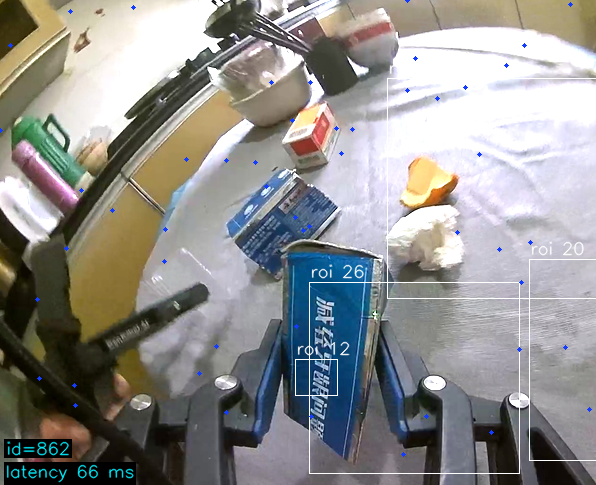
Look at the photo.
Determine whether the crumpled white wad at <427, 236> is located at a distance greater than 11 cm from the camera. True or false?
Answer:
True.
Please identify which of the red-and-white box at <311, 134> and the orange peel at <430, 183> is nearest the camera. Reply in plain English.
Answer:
The orange peel is closer to the camera.
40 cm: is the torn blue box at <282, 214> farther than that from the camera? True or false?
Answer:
False.
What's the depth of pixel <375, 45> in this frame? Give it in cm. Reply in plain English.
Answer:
It's 42.6 cm away.
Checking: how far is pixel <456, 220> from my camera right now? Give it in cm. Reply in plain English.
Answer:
Estimated at 20.5 cm.
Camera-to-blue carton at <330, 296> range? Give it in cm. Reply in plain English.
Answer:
Around 9.5 cm.
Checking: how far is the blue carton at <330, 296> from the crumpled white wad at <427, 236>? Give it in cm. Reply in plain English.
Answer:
11.0 cm or so.
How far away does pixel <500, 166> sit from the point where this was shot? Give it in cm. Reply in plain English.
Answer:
Pixel <500, 166> sits about 20.8 cm away.
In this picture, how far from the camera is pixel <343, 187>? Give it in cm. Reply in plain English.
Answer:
30.5 cm from the camera.
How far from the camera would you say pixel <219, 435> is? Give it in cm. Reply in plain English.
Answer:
Estimated at 5.9 cm.
